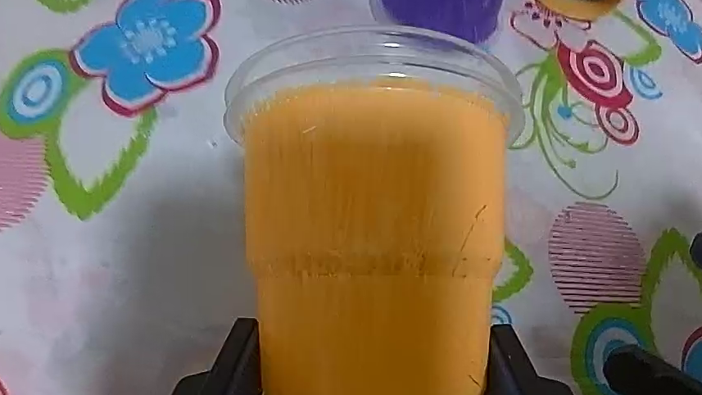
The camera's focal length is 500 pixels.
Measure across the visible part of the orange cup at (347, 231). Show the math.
True size ≈ 5.6 cm
Edges: (244, 222), (505, 247)
Size in pixels = √((505 - 244)² + (247 - 222)²) = 262 px
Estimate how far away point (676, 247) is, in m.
0.232
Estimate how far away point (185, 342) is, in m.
0.181
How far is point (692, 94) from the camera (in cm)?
29.0
